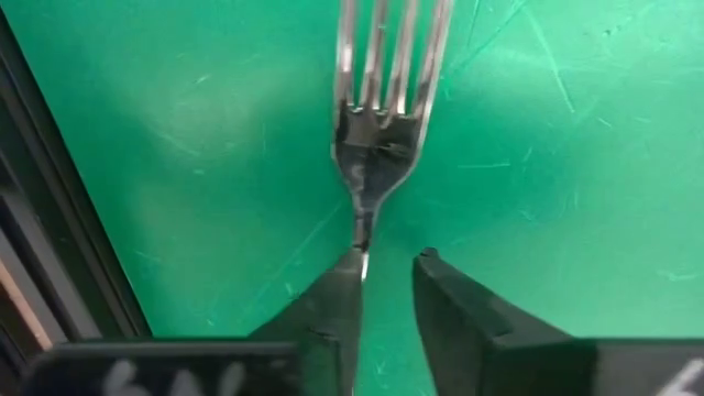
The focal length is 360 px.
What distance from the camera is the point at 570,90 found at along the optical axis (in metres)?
0.109

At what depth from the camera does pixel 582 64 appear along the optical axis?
105 millimetres

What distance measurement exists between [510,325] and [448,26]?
3.38 inches

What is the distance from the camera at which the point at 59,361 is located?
3.5cm

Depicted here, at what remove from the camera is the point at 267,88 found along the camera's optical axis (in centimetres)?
11.8

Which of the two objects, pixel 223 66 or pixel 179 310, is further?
pixel 179 310

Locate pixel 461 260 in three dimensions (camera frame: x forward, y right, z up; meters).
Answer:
(0.138, 0.041, -0.023)

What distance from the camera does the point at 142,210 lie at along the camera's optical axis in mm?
141

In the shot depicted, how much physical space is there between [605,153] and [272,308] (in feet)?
0.460

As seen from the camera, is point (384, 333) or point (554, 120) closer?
point (554, 120)

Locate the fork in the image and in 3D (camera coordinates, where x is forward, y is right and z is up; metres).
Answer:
(377, 150), at (0.113, 0.007, 0.016)

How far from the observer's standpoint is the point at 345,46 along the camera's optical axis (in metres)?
0.109

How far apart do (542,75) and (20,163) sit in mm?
173

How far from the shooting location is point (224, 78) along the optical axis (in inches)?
4.63

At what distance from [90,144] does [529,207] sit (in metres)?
0.162

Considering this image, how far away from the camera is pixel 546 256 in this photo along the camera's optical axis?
0.440 ft

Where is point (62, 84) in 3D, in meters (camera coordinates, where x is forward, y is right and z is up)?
(0.122, -0.101, 0.040)
